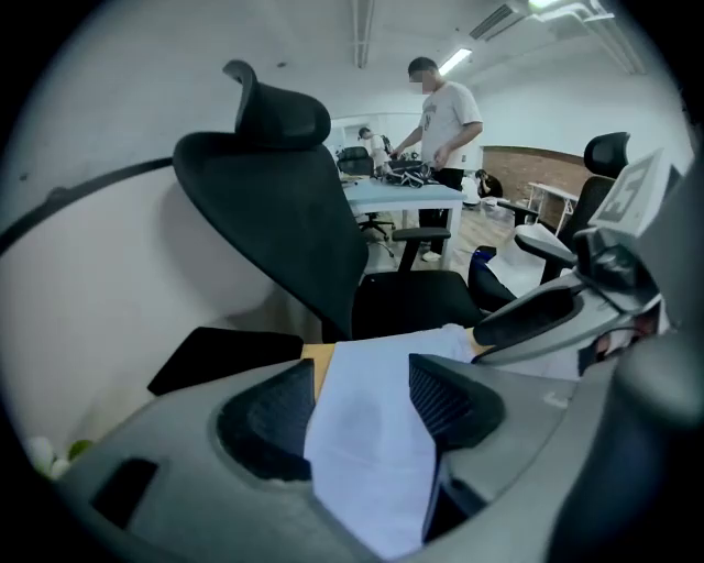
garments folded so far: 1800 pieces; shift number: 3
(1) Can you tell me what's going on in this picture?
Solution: A fisheye view past a grey gripper shows pale fabric between its dark jaws, black chairs nearby, and a person in a white T-shirt standing at a table in the background.
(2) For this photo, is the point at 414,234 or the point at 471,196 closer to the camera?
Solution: The point at 414,234
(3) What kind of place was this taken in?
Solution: It looks like an indoor office or workroom with white walls, desks and chairs.
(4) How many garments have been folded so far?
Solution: So far, 1800 pieces have been folded.
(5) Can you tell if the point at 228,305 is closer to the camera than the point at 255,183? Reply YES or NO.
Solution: NO
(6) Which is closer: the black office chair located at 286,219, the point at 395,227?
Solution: The black office chair located at 286,219
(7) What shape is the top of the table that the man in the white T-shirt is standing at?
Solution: Rectangular
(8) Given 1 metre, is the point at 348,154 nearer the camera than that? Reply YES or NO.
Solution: NO
